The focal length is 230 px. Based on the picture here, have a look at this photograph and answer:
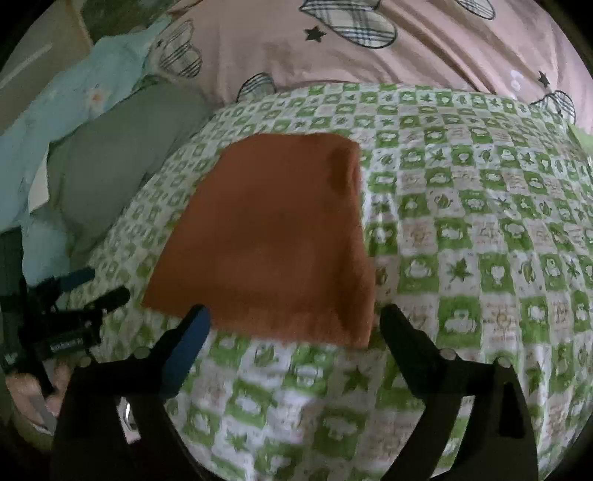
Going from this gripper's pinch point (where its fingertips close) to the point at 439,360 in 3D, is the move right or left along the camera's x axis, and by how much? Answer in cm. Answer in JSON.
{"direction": "right", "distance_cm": 5.1}

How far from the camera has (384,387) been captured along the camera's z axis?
0.450 ft

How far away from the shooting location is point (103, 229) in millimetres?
413

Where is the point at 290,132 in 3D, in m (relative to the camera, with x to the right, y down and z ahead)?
(-0.007, -0.210, 0.392)

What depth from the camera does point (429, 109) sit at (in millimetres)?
320

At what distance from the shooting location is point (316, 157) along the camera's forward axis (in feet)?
0.934

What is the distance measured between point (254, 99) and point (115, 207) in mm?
453

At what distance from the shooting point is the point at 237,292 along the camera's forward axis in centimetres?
19.9

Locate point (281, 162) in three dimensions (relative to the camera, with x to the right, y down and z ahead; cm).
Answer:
(-1.7, -11.1, 29.5)

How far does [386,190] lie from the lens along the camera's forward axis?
27.5 centimetres

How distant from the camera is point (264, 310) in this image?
0.185 metres

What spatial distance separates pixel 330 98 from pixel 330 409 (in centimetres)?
52.8

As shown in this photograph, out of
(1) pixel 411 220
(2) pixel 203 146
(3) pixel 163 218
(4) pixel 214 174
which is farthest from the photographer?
(2) pixel 203 146

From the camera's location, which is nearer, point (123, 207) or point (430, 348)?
point (430, 348)

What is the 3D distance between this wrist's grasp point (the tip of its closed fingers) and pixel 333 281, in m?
0.061

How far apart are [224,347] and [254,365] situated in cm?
3.7

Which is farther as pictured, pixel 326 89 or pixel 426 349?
pixel 326 89

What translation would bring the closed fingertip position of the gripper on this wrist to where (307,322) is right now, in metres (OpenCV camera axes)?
(0.009, 0.025, 0.044)

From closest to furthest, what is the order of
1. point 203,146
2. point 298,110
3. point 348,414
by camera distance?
point 348,414, point 298,110, point 203,146

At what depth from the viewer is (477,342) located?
0.119 meters

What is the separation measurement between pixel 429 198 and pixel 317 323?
19.8 centimetres

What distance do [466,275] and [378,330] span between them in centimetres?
9.5

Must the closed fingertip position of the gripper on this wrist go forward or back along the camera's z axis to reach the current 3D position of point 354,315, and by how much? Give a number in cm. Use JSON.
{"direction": "forward", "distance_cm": 3.3}

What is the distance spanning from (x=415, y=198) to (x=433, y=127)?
0.166m

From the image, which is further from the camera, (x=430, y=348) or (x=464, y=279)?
(x=464, y=279)

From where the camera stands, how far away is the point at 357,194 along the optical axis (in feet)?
0.730

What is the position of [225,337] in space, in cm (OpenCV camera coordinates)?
(-6.8, 9.3, 20.6)
